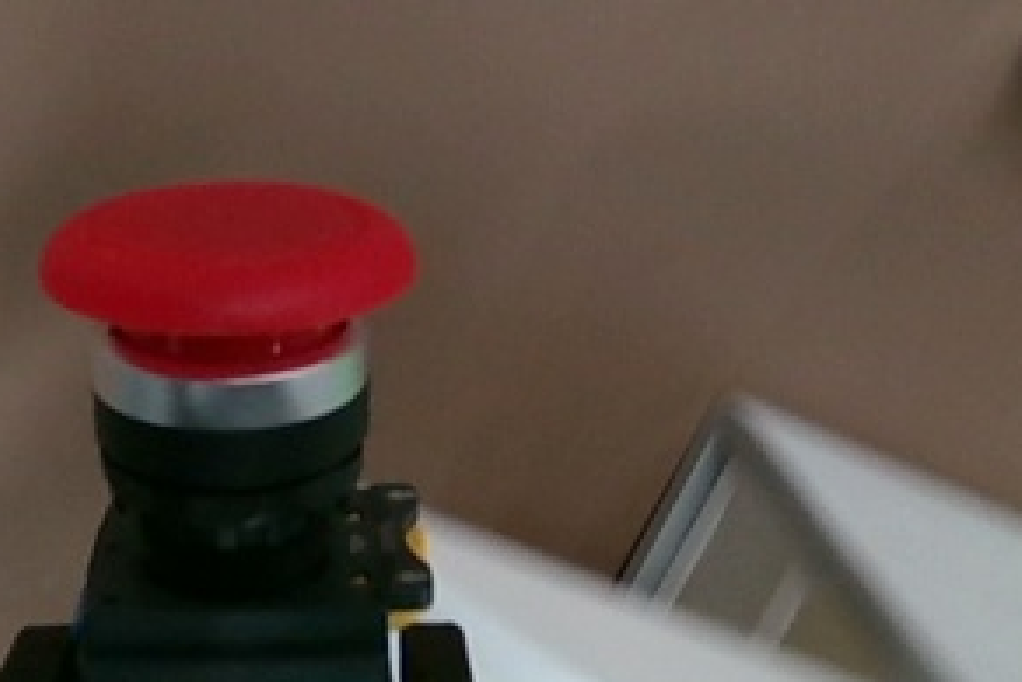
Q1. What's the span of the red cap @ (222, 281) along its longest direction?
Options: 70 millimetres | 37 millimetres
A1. 37 millimetres

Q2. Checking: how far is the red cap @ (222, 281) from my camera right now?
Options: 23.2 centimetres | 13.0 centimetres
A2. 13.0 centimetres

